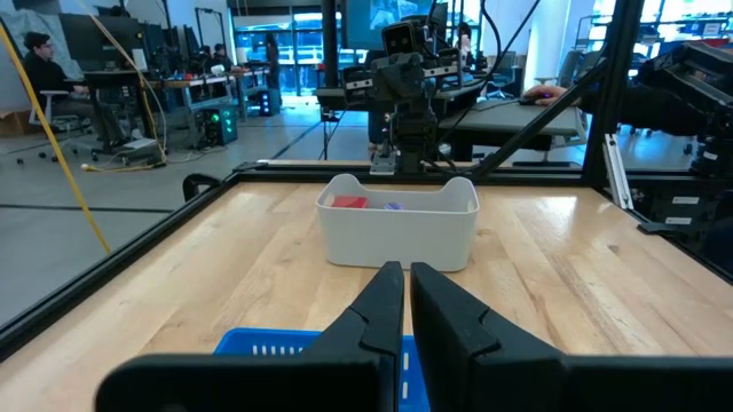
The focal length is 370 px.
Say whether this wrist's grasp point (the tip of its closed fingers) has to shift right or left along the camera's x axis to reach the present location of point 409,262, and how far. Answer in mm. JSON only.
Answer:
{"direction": "right", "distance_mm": 39}

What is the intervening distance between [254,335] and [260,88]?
468.9 cm

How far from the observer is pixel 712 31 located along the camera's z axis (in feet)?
10.806

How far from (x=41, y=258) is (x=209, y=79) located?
2419 millimetres

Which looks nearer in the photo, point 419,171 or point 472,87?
point 419,171

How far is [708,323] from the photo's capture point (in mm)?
368

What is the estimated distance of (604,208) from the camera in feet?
2.110

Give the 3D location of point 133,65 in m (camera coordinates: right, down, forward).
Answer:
(-2.172, -1.324, 3.378)

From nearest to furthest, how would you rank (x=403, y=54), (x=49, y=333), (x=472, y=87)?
(x=49, y=333) < (x=403, y=54) < (x=472, y=87)

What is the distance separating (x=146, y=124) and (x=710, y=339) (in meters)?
4.263

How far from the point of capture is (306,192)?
0.742 metres

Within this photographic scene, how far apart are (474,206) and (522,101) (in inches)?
42.08

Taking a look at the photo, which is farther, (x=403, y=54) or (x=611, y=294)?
(x=403, y=54)

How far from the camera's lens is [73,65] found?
3.571 m

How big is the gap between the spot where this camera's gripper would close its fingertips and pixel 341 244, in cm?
35.4

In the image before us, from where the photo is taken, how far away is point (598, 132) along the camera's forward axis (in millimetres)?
708

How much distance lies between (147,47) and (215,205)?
3.767 metres

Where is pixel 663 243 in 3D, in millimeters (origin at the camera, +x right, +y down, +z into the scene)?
(421, 48, 524)

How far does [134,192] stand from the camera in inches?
117.30

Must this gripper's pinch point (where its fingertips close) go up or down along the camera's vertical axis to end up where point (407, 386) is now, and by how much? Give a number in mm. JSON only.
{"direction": "down", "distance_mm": 117}

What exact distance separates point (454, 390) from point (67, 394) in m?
0.374

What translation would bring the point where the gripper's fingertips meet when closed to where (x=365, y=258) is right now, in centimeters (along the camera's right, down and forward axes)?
(-1.4, 4.1, 35.4)

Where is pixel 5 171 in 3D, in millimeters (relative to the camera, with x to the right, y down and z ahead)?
(-3582, -379, 3613)

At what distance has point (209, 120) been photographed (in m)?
3.770

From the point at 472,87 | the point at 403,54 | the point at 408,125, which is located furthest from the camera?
the point at 472,87

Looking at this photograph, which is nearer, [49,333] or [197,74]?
[49,333]

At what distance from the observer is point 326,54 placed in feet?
3.680
